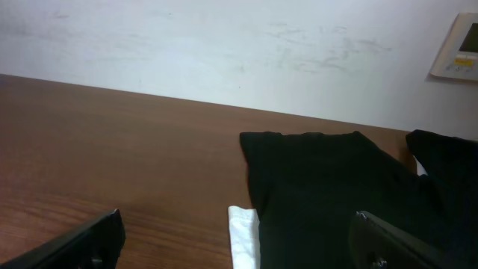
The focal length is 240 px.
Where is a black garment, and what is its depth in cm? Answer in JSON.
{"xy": [324, 176], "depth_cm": 38.8}
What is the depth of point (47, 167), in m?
0.369
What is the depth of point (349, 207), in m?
0.325
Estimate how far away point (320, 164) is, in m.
0.419
